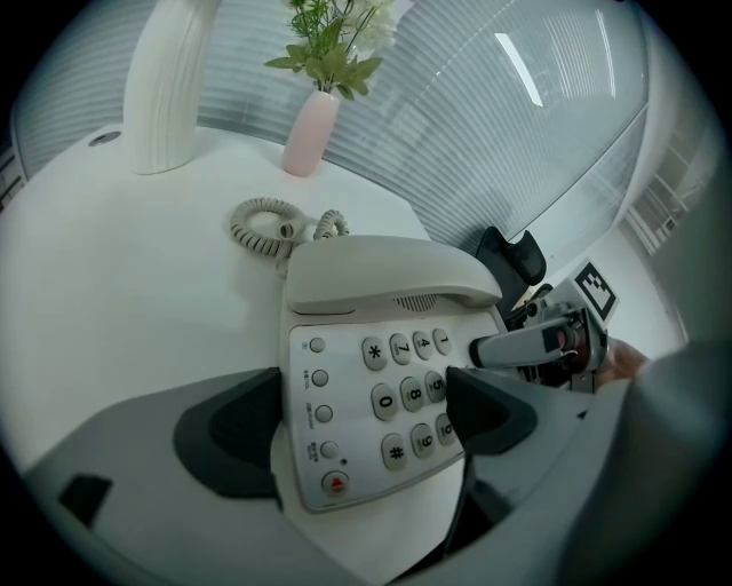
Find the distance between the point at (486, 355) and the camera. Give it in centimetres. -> 11.4 centimetres
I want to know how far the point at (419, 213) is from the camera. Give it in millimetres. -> 569 millimetres
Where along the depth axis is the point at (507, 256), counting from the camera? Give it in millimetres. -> 697 millimetres
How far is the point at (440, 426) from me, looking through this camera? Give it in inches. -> 3.5 inches
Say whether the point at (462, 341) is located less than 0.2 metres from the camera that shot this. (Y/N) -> Y
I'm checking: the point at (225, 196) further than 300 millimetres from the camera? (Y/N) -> N
